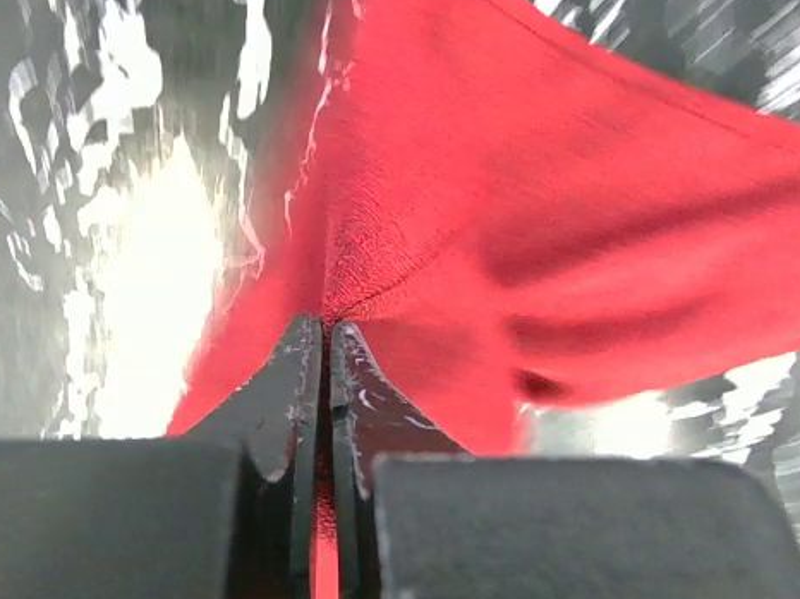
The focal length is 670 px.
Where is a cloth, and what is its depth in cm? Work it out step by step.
Location: (546, 223)
Opposite edges: (273, 164), (794, 349)
Apparent size = sqrt((794 - 273)^2 + (349 - 164)^2) = 553 px
Real size ≈ 25.7 cm
Distance = focal length * real size / apparent size = 670 * 25.7 / 553 = 31.1 cm
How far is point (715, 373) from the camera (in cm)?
31.7
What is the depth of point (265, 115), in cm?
29.3
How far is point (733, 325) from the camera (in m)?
0.304
